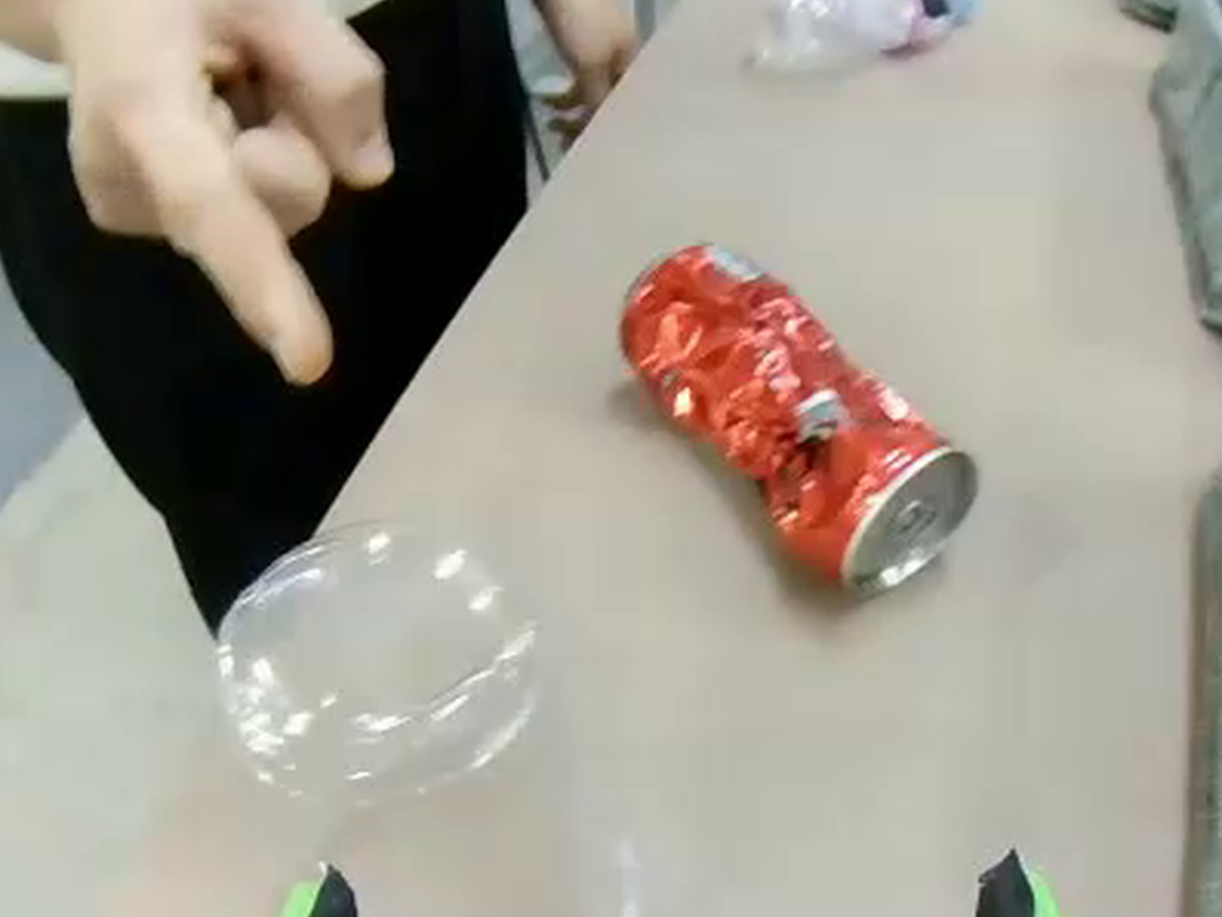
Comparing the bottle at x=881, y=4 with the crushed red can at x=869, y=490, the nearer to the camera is the crushed red can.
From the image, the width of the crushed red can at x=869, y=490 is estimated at five centimetres.
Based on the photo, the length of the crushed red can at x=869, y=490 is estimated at thirteen centimetres.
